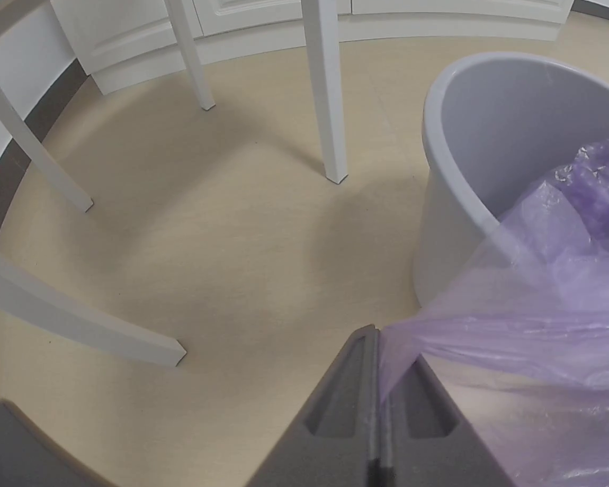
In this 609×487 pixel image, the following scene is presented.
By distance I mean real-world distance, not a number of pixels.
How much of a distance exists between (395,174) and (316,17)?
0.860 ft

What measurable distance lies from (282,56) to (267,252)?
0.568 meters

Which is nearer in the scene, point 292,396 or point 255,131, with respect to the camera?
point 292,396

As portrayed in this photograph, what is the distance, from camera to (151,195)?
472 millimetres

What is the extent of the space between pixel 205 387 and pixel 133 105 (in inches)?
27.77

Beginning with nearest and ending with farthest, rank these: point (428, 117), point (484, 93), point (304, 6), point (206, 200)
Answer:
point (428, 117), point (484, 93), point (304, 6), point (206, 200)

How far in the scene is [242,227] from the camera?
0.405m

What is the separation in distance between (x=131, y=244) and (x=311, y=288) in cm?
30.6

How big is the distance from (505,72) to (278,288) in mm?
337

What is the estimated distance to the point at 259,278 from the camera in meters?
0.365

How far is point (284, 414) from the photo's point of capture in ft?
0.950

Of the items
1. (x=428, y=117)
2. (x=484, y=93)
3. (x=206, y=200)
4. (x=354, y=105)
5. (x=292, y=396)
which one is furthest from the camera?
(x=354, y=105)

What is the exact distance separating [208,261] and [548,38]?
122.9 cm

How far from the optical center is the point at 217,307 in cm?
35.8

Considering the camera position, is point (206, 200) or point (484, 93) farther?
point (206, 200)

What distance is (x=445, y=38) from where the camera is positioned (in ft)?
1.965

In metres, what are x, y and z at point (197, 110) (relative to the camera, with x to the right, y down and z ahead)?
(-0.252, -0.283, 0.571)

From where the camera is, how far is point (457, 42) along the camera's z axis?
579mm

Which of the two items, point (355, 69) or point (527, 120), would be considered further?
point (355, 69)

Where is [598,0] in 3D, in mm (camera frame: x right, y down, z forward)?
(1687, -1417, 579)

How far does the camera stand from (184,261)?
1.305 ft

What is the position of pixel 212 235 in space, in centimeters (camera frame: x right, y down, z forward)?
(-13.6, -0.9, 40.9)

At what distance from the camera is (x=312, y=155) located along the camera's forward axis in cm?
44.6
